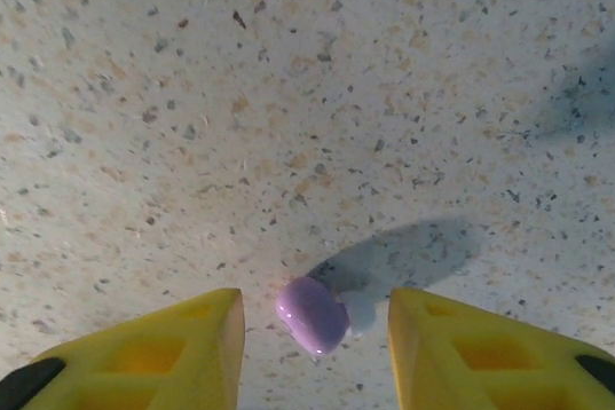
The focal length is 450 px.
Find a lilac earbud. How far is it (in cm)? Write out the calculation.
Position in the image: (316, 320)
Edges: (302, 277), (344, 336)
Size in pixels = √((344 − 302)² + (336 − 277)²) = 72 px
Real size ≈ 1.9 cm
Depth = focal length × real size ÷ size in pixels = 450 × 1.9 ÷ 72 = 11.9 cm
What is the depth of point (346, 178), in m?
0.115
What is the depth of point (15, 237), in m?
0.110
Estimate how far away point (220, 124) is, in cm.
10.6
